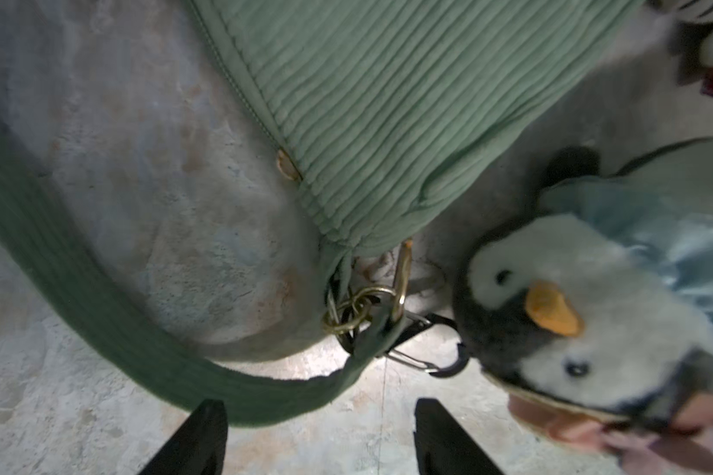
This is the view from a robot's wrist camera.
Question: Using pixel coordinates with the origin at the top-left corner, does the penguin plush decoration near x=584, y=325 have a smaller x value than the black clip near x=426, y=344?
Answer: no

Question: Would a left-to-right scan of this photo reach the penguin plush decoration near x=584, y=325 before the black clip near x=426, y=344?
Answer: no

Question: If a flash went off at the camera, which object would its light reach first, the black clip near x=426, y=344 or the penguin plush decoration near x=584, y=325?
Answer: the penguin plush decoration

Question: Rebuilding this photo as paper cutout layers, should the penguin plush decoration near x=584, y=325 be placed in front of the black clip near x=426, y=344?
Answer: yes

